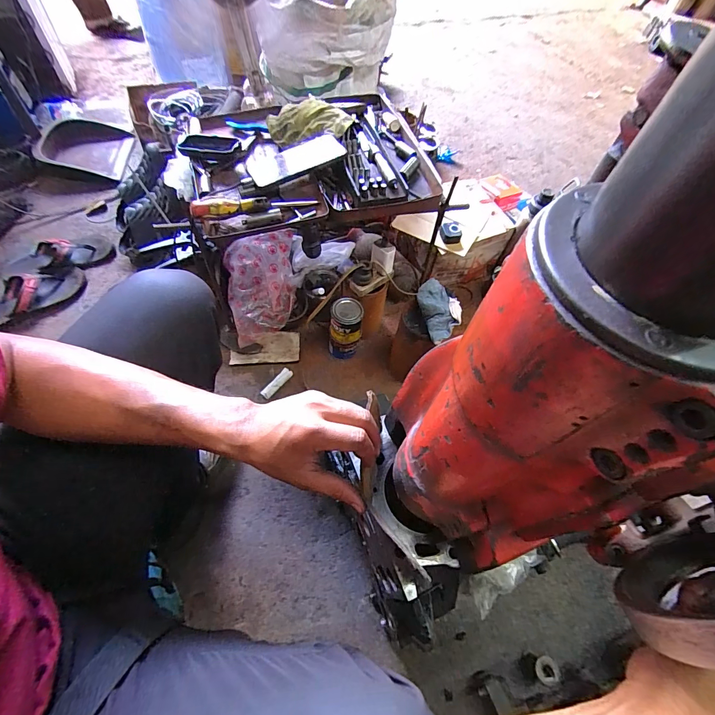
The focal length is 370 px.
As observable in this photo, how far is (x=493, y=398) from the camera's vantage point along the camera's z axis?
0.546 feet

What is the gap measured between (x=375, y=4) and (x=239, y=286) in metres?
0.746

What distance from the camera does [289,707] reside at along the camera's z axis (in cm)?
26.8

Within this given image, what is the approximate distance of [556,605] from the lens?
0.671 m

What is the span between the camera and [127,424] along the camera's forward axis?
338 millimetres

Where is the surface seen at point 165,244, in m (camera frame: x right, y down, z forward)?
(-0.430, -0.253, 0.824)

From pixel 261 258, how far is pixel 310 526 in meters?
0.573

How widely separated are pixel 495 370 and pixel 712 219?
0.269ft

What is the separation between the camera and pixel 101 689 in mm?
305

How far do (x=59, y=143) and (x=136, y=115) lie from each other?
0.294 m

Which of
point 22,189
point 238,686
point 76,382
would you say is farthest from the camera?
point 22,189

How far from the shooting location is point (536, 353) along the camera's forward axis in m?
0.133

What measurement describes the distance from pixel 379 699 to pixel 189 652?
0.187m

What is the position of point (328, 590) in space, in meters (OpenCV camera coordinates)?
(-0.051, 0.410, 0.647)

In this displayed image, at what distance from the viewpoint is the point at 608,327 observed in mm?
108

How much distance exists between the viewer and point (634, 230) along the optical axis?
0.368ft

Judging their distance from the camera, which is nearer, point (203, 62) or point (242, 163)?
point (242, 163)

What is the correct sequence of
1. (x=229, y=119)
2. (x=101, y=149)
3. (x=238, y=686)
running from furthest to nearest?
(x=101, y=149) > (x=229, y=119) > (x=238, y=686)

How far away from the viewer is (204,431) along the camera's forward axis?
0.337 metres

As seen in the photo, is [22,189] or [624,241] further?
[22,189]

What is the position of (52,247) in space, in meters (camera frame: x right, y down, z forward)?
(-0.820, -0.296, 0.991)

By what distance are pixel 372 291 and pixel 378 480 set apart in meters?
0.468

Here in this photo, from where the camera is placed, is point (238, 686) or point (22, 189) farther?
point (22, 189)
